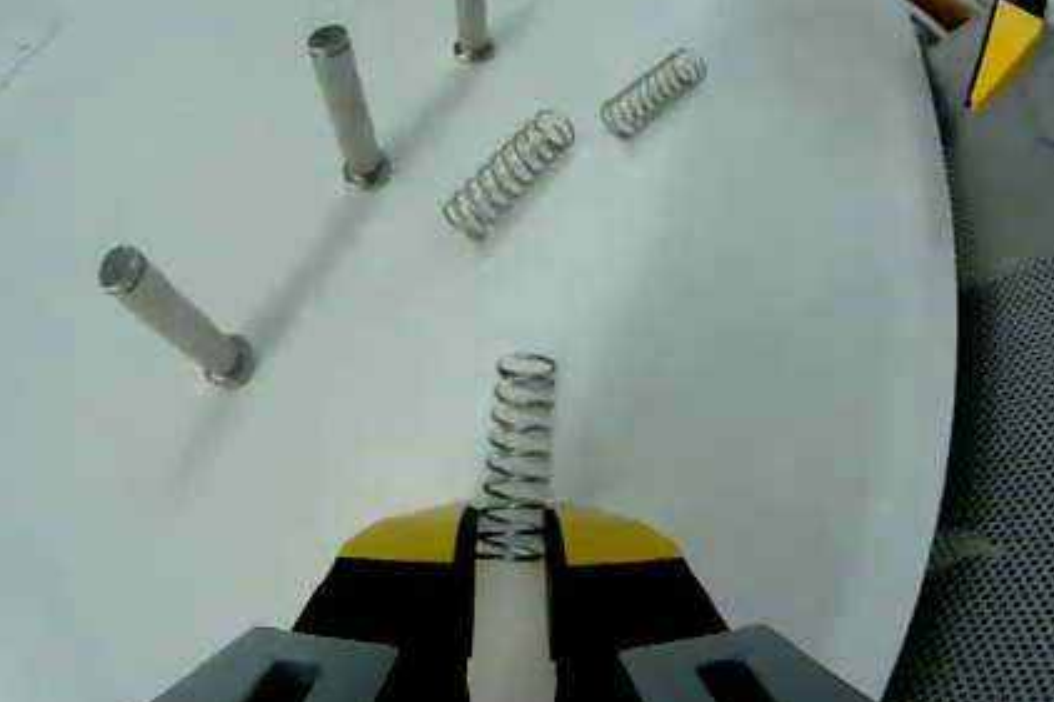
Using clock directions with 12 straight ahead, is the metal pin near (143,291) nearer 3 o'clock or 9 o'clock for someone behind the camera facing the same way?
9 o'clock
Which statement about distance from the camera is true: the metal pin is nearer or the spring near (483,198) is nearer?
the metal pin is nearer
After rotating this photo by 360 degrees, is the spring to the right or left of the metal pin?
right
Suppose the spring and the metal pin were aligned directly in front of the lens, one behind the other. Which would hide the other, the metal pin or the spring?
the metal pin
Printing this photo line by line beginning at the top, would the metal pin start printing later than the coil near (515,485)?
no
